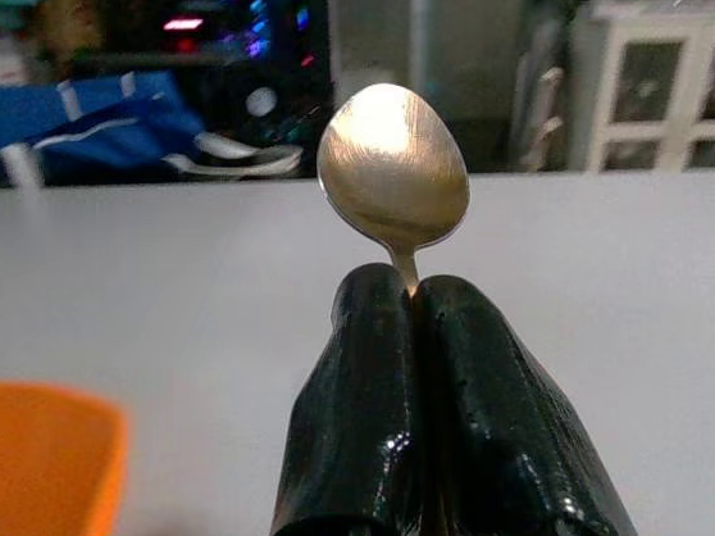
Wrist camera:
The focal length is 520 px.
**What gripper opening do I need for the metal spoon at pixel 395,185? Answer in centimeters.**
4.1 centimeters

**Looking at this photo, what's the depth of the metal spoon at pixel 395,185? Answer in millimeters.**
125 millimeters

